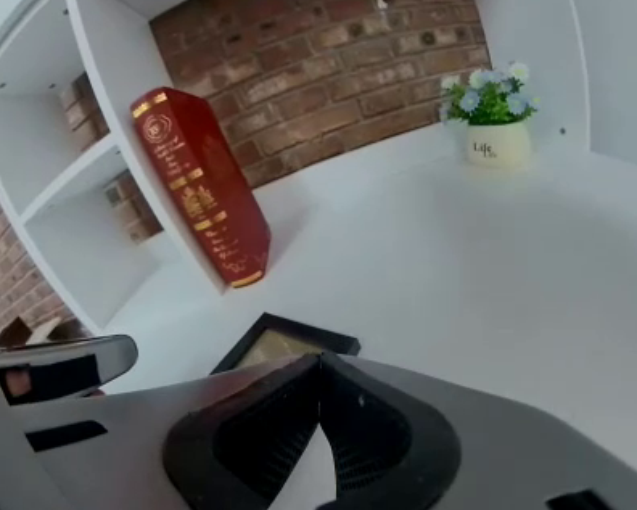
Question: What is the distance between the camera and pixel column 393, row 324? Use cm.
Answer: Somewhere near 19.7 cm.

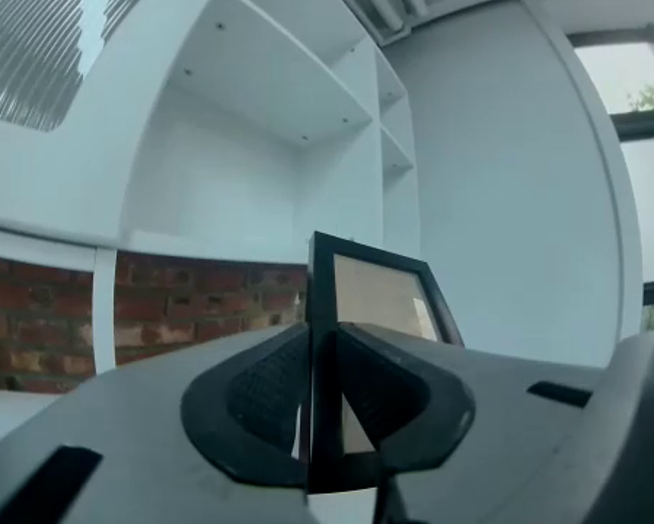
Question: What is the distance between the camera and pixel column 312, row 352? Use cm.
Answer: Somewhere near 11.7 cm.

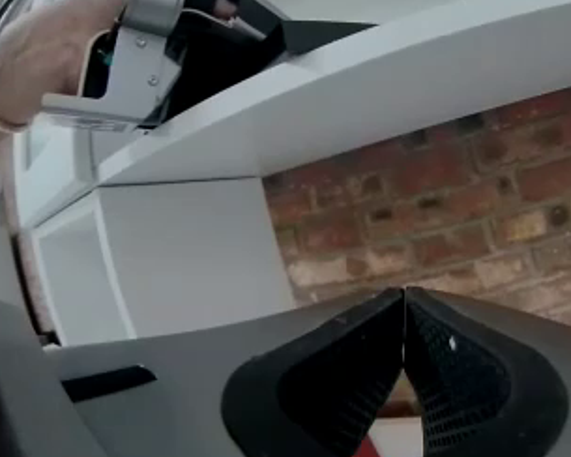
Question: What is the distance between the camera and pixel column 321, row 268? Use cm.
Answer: Somewhere near 48.8 cm.

